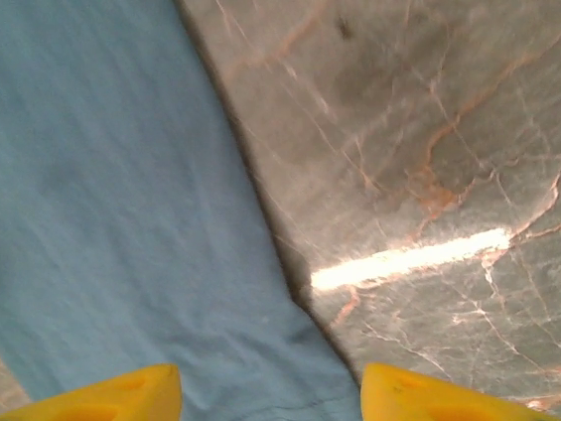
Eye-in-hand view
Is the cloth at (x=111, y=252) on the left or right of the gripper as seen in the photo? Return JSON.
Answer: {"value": "left"}
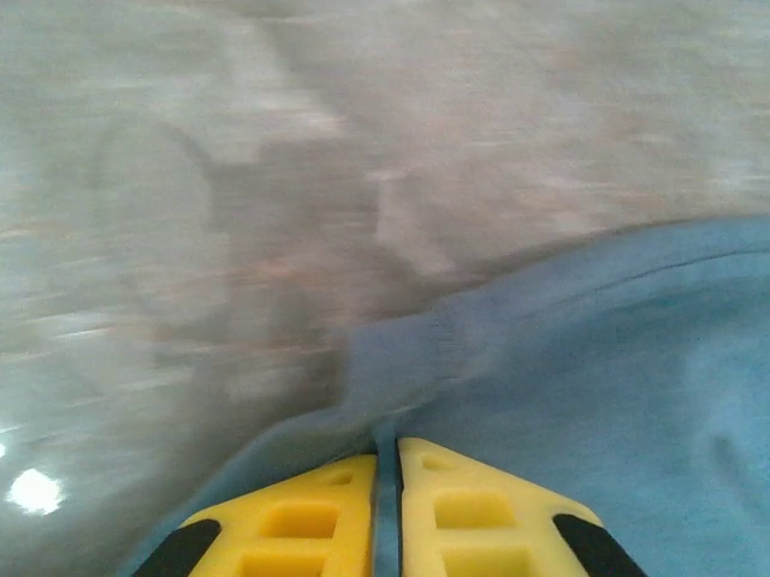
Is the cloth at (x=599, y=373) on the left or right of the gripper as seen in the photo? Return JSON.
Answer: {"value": "right"}
